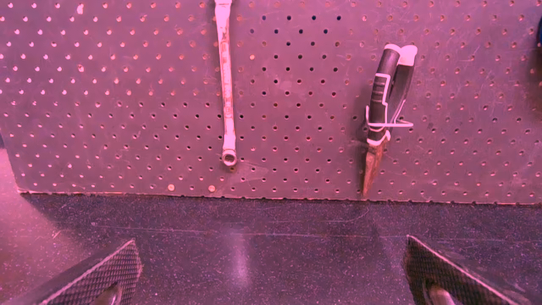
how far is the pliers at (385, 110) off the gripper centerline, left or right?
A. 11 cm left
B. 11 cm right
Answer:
B.
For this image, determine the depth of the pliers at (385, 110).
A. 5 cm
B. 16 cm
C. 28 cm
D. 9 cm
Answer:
C.
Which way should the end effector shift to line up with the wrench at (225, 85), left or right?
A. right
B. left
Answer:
B.
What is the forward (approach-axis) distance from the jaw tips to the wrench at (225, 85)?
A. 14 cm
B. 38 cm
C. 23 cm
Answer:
C.
